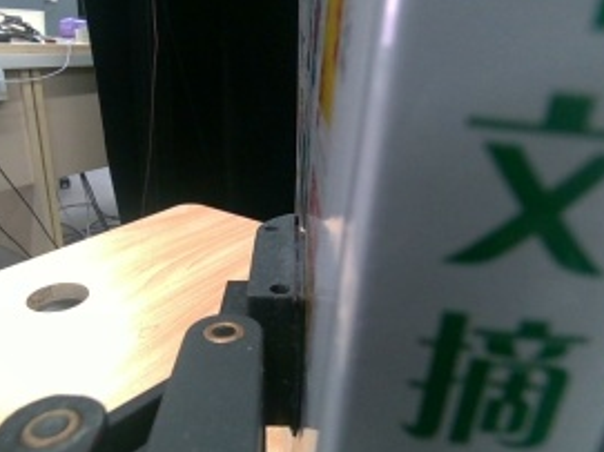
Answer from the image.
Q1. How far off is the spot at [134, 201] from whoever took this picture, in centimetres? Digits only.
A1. 154.9

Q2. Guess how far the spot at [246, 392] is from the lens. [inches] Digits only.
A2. 2.7

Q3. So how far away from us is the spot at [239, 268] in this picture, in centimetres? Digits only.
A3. 48.1

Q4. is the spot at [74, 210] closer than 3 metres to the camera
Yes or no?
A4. Yes.

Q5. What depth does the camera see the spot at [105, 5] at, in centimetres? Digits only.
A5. 130.3

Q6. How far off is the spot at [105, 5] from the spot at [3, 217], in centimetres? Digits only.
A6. 81.6

